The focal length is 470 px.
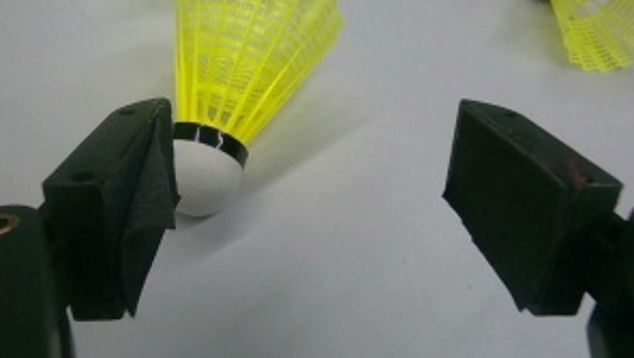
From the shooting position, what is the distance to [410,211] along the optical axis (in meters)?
0.172

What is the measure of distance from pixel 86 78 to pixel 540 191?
0.163 m

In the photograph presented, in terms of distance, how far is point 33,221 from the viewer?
7.0cm

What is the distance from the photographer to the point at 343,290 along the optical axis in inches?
5.89

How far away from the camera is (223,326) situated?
0.135m

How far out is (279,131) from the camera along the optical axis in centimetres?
18.0

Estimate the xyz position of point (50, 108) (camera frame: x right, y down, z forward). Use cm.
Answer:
(-9.8, -2.6, 16.3)

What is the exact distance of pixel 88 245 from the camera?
7.2 centimetres

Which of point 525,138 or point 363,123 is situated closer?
point 525,138

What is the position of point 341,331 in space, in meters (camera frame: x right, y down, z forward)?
(0.007, 0.046, 0.142)

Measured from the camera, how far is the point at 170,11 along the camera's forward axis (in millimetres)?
206

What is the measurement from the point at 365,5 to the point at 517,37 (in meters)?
0.084

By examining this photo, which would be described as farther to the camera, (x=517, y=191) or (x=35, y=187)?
(x=35, y=187)

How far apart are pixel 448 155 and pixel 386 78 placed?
46 mm

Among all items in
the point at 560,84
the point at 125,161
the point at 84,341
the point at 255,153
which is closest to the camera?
the point at 125,161

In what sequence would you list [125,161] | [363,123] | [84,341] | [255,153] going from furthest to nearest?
[363,123] → [255,153] → [84,341] → [125,161]

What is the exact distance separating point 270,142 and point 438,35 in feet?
0.382

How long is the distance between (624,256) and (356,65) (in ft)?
0.512

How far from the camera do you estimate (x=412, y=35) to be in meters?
0.233

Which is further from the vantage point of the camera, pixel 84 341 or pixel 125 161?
pixel 84 341

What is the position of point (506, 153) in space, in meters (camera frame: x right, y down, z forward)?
(0.036, -0.005, 0.089)

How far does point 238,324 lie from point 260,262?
0.068 ft

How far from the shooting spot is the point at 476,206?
3.95 inches
